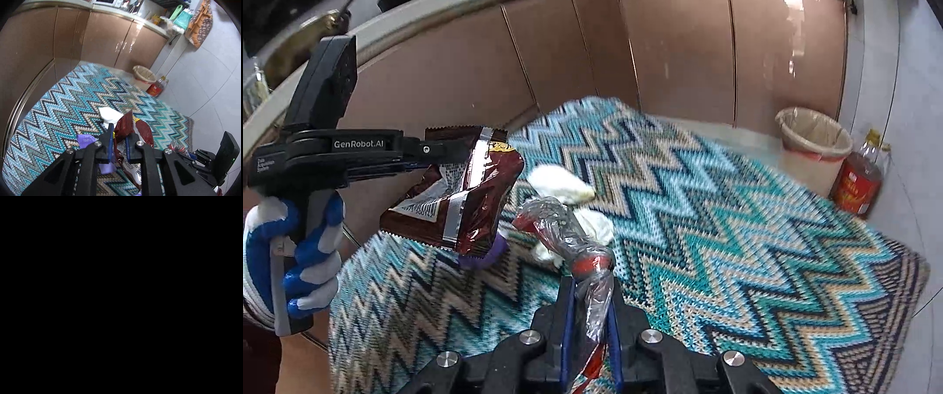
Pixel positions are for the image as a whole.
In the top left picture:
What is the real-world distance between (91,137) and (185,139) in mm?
370

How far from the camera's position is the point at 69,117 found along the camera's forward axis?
0.683 ft

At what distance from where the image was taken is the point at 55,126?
181mm

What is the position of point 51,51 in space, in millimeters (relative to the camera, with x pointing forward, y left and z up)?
(338, 362, 269)

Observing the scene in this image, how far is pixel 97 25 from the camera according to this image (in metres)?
0.693

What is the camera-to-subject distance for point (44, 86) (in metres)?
0.365

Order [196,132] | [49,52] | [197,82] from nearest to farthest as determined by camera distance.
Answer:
[49,52], [196,132], [197,82]

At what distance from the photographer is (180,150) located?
6.11 inches

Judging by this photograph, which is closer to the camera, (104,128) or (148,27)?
(104,128)

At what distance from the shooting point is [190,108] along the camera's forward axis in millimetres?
614

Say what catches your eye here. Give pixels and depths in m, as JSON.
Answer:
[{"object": "lined trash bin", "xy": [143, 78], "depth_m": 0.856}, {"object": "rug", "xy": [60, 102], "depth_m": 0.221}, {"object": "dark red foil snack bag", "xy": [128, 125], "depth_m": 0.103}, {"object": "purple wrapper", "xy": [85, 141], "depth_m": 0.154}]

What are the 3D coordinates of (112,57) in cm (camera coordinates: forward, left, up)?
(101.3, 7.9, 52.9)

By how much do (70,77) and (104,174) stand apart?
1.024 feet

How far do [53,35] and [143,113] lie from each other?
56.3 centimetres

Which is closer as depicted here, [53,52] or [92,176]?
[92,176]

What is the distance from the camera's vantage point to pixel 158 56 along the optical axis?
0.970 meters

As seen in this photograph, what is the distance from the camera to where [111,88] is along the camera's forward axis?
32.1 cm

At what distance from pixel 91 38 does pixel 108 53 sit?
27.8 centimetres
